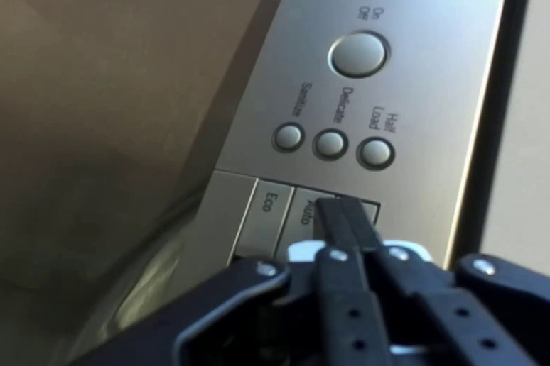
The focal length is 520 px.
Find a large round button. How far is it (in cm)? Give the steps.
Position in the image: (359, 50)
Endpoints: (330, 54), (386, 54)
Size in the image = 386 - 330 = 56 px
Actual size ≈ 2.2 cm
Depth = focal length · actual size / size in the image = 520 · 2.2 / 56 = 20.4 cm
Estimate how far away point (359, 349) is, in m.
0.09
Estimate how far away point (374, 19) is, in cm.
21.3
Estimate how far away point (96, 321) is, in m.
0.21
